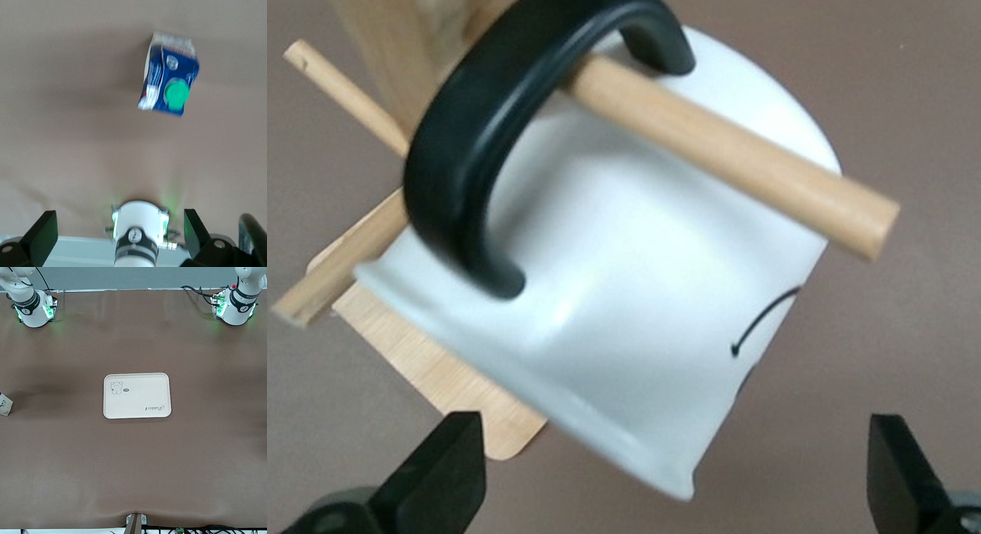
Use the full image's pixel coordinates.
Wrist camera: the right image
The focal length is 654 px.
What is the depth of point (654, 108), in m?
0.104
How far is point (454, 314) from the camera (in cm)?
11.8
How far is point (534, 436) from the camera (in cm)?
38.2
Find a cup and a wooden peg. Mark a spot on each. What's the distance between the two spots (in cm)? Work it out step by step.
Cup: pixel (662, 281), depth ≈ 12.9 cm
Wooden peg: pixel (727, 157), depth ≈ 10.1 cm
Gap across the image ≈ 2.6 cm
Depth gap = 12.9 - 10.1 = 2.8 cm
Straight-line distance = √(gap across the image² + depth gap²) = √(2.6² + 2.8²) = 3.8 cm
